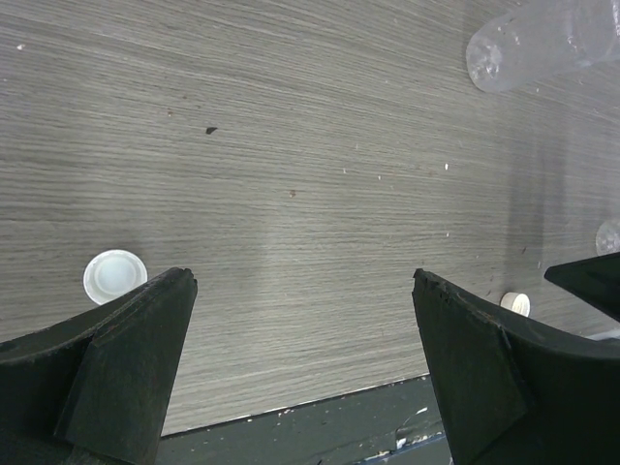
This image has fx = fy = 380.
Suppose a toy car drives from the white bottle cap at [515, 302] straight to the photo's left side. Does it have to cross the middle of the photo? yes
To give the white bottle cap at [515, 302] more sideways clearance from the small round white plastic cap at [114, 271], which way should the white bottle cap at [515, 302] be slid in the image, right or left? right
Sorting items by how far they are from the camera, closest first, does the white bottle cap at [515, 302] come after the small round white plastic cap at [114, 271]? yes
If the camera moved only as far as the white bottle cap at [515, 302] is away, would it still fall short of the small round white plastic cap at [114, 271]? no
